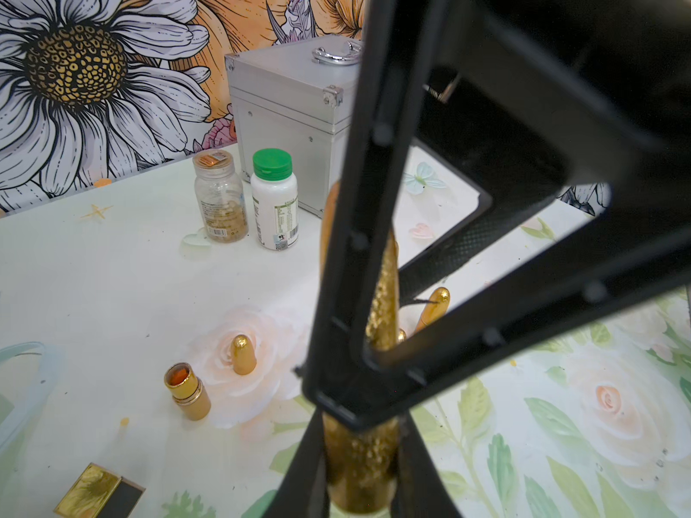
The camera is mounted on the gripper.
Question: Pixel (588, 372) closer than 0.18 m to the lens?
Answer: no

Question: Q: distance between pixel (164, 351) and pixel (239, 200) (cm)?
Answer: approximately 16.6 cm

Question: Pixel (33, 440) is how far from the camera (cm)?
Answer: approximately 23.0 cm

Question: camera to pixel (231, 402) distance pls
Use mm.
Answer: approximately 255 mm

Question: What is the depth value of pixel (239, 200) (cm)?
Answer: approximately 35.2 cm

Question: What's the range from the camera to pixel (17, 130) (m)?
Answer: approximately 0.369 m

